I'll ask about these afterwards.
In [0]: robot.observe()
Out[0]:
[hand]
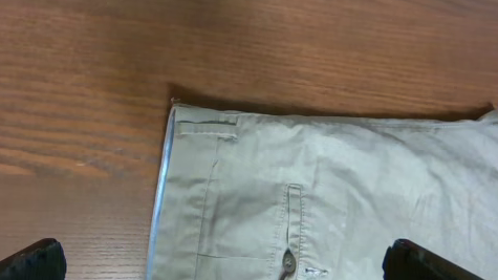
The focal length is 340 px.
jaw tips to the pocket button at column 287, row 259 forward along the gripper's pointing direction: 14.6 centimeters.
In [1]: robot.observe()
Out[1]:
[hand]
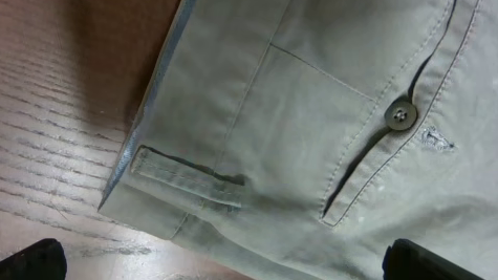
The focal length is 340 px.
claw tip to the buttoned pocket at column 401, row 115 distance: 12.5 centimeters.
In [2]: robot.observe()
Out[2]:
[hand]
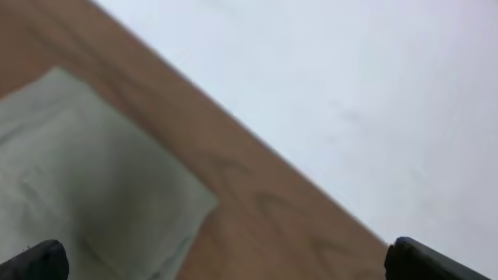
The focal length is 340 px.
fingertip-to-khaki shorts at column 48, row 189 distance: 29.2 centimeters.
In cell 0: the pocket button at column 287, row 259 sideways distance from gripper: Right 5.2 centimeters.
